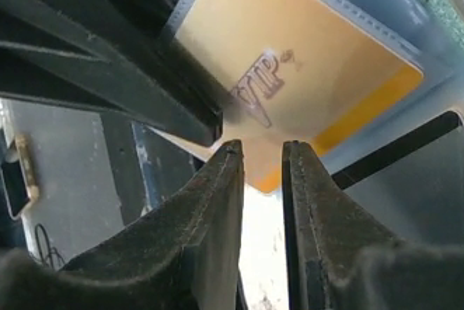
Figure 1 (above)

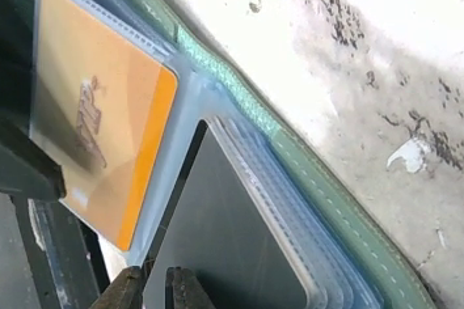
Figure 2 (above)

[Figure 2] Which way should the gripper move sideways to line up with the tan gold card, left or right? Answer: Left
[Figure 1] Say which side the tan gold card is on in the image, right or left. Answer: Right
